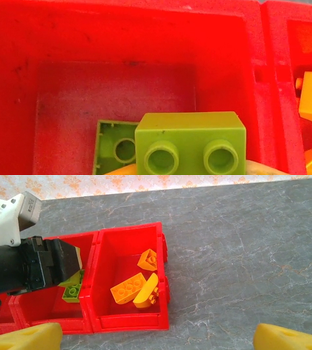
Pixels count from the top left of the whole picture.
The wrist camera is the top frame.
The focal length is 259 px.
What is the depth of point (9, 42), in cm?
10.9
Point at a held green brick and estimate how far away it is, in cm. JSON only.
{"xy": [190, 174], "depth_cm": 7.5}
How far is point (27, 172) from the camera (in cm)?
13.6
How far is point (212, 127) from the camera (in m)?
0.075
